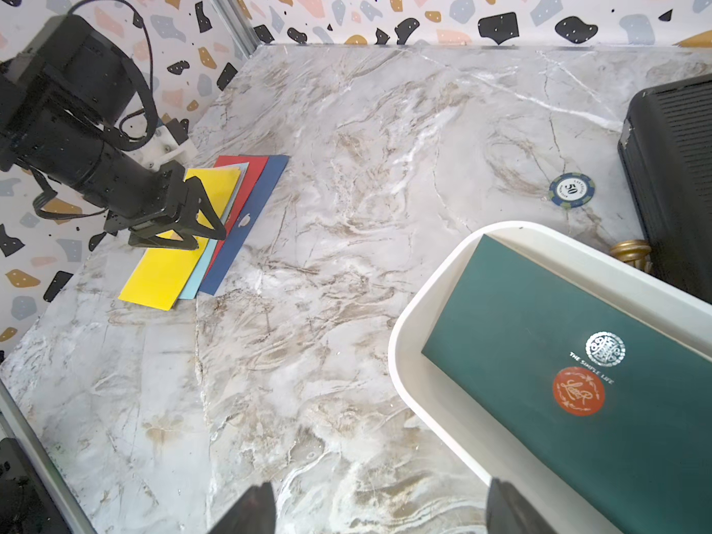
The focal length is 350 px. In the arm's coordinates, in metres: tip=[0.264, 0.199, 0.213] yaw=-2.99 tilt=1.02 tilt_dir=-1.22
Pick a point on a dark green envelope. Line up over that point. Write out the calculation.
Dark green envelope: at (640, 425)
Where the gripper would land: (465, 513)
Offset right in the picture: about 0.115 m
Offset up in the picture: about 0.043 m
Picture right, in the arm's axes = (cos(yaw), sin(yaw)) = (cos(-2.99), sin(-2.99)) = (-0.989, -0.151)
Picture up, in the arm's axes = (-sin(yaw), cos(yaw)) = (0.151, -0.989)
Move = offset right * picture right + offset up * picture up = 0.115 * (-0.989, -0.151) + 0.043 * (0.151, -0.989) = (-0.107, -0.060) m
Target = tip + move = (0.264, 0.199) + (-0.107, -0.060) = (0.157, 0.139) m
Length of the move = sqrt((-0.107)^2 + (-0.060)^2) = 0.123 m
Lined up to begin with (within 0.02 m)? 0.123 >= 0.02, so no
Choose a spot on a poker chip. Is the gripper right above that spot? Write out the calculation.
Poker chip: at (573, 191)
Where the gripper would land: (465, 513)
Offset right in the picture: about 0.136 m
Offset up in the picture: about 0.258 m
Picture right, in the arm's axes = (cos(yaw), sin(yaw)) = (cos(-2.99), sin(-2.99)) = (-0.989, -0.151)
Picture up, in the arm's axes = (-sin(yaw), cos(yaw)) = (0.151, -0.989)
Move = offset right * picture right + offset up * picture up = 0.136 * (-0.989, -0.151) + 0.258 * (0.151, -0.989) = (-0.096, -0.276) m
Target = tip + move = (0.264, 0.199) + (-0.096, -0.276) = (0.168, -0.077) m
Length of the move = sqrt((-0.096)^2 + (-0.276)^2) = 0.292 m
Lined up (within 0.02 m)? 0.292 >= 0.02, so no
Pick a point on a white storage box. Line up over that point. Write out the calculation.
White storage box: at (428, 297)
Where the gripper would land: (465, 513)
Offset right in the picture: about -0.005 m
Offset up in the picture: about 0.140 m
Picture right, in the arm's axes = (cos(yaw), sin(yaw)) = (cos(-2.99), sin(-2.99)) = (-0.989, -0.151)
Picture up, in the arm's axes = (-sin(yaw), cos(yaw)) = (0.151, -0.989)
Move = offset right * picture right + offset up * picture up = -0.005 * (-0.989, -0.151) + 0.140 * (0.151, -0.989) = (0.026, -0.138) m
Target = tip + move = (0.264, 0.199) + (0.026, -0.138) = (0.290, 0.061) m
Length of the move = sqrt(0.026^2 + (-0.138)^2) = 0.140 m
Lined up to begin with (within 0.02 m)? 0.140 >= 0.02, so no
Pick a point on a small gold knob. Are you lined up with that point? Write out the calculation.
Small gold knob: at (631, 249)
Where the gripper would land: (465, 513)
Offset right in the picture: about 0.154 m
Offset up in the picture: about 0.171 m
Picture right, in the arm's axes = (cos(yaw), sin(yaw)) = (cos(-2.99), sin(-2.99)) = (-0.989, -0.151)
Picture up, in the arm's axes = (-sin(yaw), cos(yaw)) = (0.151, -0.989)
Move = offset right * picture right + offset up * picture up = 0.154 * (-0.989, -0.151) + 0.171 * (0.151, -0.989) = (-0.126, -0.192) m
Target = tip + move = (0.264, 0.199) + (-0.126, -0.192) = (0.138, 0.007) m
Length of the move = sqrt((-0.126)^2 + (-0.192)^2) = 0.230 m
Lined up (within 0.02 m)? 0.230 >= 0.02, so no
